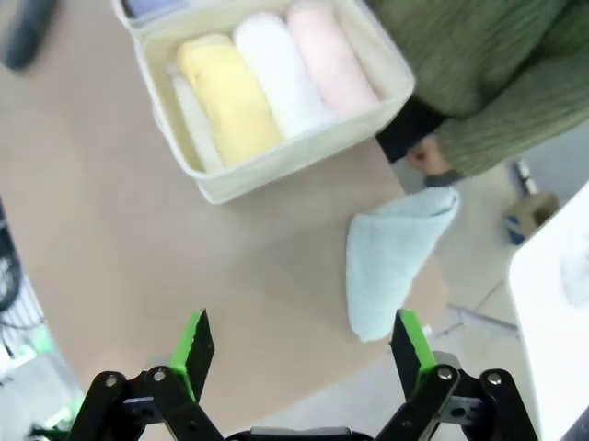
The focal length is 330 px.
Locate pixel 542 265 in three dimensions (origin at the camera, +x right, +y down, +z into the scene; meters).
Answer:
(0.495, 0.076, 0.537)

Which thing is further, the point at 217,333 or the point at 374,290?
the point at 217,333

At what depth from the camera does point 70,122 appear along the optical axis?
17.10 inches

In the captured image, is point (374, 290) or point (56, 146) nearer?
point (374, 290)

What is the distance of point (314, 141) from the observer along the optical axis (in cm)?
35.5

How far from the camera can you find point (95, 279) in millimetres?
430

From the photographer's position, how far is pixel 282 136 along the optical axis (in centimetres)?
39.9

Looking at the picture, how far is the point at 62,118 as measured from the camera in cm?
43.3

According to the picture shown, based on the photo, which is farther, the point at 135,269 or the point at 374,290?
the point at 135,269

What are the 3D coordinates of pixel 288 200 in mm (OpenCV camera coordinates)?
(-9, -38, 467)

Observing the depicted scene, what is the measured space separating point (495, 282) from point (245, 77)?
64.24 inches

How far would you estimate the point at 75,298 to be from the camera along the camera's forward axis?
1.392ft

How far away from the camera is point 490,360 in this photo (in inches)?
58.11

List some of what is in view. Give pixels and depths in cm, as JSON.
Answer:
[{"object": "pale grey-green cone towel", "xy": [390, 257], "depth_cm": 34.8}]

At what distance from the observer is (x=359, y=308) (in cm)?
43.7

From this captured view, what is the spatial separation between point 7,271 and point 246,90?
0.636 meters

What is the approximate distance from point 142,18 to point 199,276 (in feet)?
1.152

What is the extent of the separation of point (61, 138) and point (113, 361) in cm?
36.1
